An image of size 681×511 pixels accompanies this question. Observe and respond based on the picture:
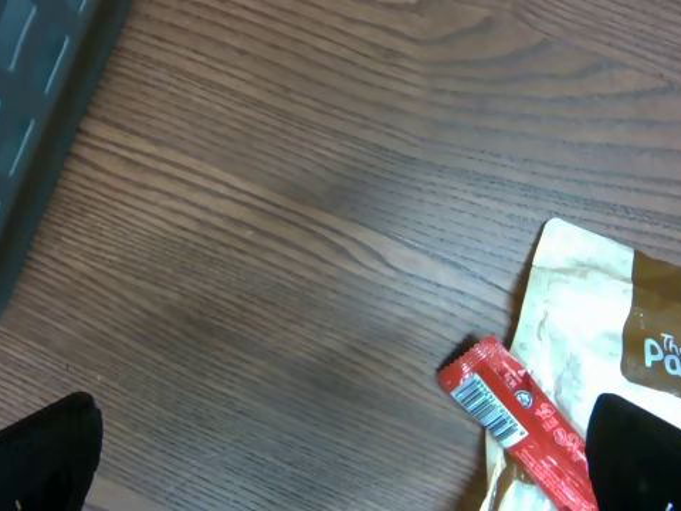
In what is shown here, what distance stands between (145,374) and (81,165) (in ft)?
0.357

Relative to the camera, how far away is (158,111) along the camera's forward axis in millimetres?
230

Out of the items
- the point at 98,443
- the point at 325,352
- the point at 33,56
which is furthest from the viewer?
the point at 325,352

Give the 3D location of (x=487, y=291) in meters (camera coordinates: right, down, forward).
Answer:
(0.070, 0.017, 0.221)

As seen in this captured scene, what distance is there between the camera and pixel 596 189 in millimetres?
223

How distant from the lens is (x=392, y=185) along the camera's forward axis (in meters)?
0.225

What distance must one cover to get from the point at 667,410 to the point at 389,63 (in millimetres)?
199

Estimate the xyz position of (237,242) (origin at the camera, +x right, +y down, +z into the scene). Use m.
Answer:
(-0.050, -0.007, 0.225)

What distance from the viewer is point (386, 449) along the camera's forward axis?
0.218 metres

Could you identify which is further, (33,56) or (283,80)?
(283,80)

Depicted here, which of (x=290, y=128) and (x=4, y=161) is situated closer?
(x=4, y=161)

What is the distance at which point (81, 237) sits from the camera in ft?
0.745

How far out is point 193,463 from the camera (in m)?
0.219

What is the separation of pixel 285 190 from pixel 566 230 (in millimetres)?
137

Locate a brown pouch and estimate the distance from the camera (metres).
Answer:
[677,341], 0.200 metres

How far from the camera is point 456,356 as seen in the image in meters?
0.219

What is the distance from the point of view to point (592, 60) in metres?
0.227

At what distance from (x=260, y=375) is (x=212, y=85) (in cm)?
14.5

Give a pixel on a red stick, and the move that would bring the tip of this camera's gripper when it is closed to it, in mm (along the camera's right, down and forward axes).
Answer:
(515, 418), offset (78, 37, 105)
